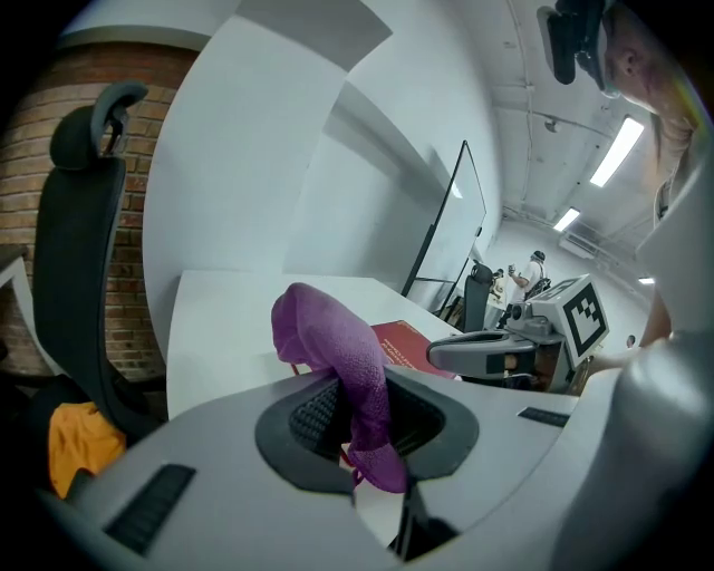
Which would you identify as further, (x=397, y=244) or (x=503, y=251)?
(x=503, y=251)

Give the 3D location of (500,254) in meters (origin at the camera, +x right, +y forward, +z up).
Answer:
(3.954, 3.856, 0.810)

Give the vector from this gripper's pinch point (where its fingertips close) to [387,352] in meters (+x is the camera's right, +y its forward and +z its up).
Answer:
(0.041, 0.159, -0.063)

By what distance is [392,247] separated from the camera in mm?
1183

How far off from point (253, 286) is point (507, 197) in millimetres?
4984

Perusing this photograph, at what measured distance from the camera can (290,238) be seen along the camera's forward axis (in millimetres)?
677

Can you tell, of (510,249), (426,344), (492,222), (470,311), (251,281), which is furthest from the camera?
(510,249)

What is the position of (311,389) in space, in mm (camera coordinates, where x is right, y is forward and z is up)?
(-23, 72, -51)

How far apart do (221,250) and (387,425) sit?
518 mm

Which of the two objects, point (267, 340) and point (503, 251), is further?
point (503, 251)

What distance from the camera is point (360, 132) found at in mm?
628

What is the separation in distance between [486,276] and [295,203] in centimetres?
154.6

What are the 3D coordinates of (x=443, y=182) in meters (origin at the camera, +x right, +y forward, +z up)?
(0.592, 0.999, 0.710)

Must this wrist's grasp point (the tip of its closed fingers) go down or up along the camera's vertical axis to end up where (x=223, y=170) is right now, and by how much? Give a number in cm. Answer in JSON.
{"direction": "up", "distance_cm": 32.8}

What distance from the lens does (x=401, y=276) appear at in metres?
1.461

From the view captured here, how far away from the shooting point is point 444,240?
3.351 ft

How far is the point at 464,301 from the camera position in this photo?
1167mm

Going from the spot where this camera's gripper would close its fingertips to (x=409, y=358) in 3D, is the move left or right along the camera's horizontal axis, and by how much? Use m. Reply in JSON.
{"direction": "right", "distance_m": 0.082}

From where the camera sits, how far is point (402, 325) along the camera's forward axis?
37.5 centimetres

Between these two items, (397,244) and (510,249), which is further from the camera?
(510,249)

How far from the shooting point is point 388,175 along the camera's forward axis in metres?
0.861

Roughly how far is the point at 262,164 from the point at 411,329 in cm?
55.7

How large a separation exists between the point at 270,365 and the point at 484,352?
272 mm

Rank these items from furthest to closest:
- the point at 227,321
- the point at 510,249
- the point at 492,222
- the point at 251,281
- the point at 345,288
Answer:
the point at 510,249 → the point at 492,222 → the point at 345,288 → the point at 251,281 → the point at 227,321

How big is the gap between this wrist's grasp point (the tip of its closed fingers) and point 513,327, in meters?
0.180

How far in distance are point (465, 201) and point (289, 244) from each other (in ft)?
3.924

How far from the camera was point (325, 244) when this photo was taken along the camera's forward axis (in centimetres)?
81.3
